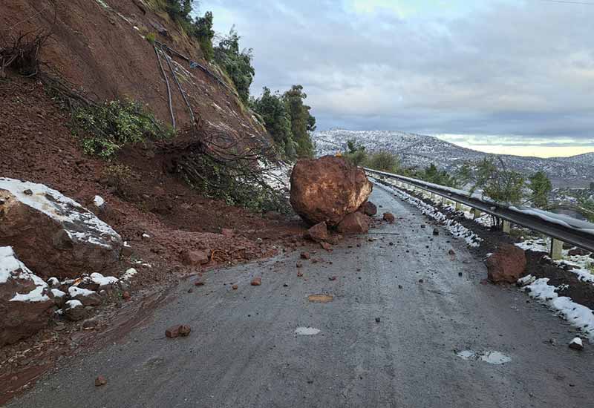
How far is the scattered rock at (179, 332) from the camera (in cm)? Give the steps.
Edges: (164, 332), (191, 329)
Real span ≈ 25.4 cm
Span in pixels = sqrt((191 - 164)^2 + (332 - 329)^2) = 27 px
Focal length ≈ 400 px
Depth = focal length * real span / span in pixels = 400 * 25.4 / 27 = 376.3 cm
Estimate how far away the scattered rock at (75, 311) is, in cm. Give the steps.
Edges: (62, 310), (86, 310)
Real span ≈ 24.2 cm
Span in pixels = 86 - 62 = 24 px
Depth = focal length * real span / span in pixels = 400 * 24.2 / 24 = 403.3 cm
